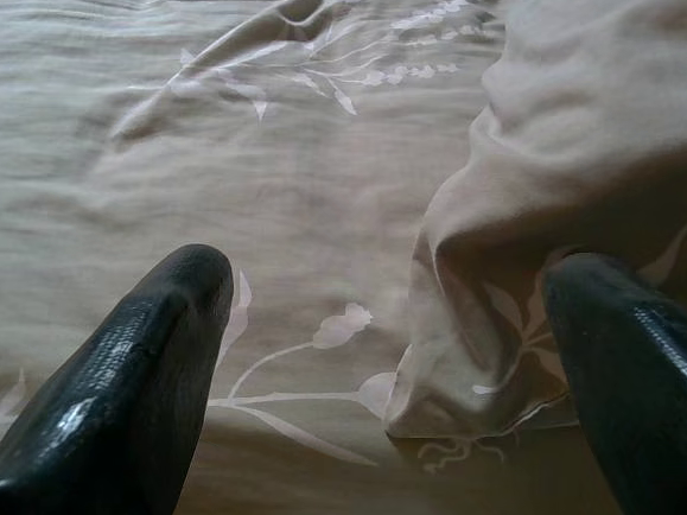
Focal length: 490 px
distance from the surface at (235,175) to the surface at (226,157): 14 millimetres
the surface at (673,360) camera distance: 62 millimetres
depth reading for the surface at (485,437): 186 millimetres
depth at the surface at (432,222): 168 millimetres
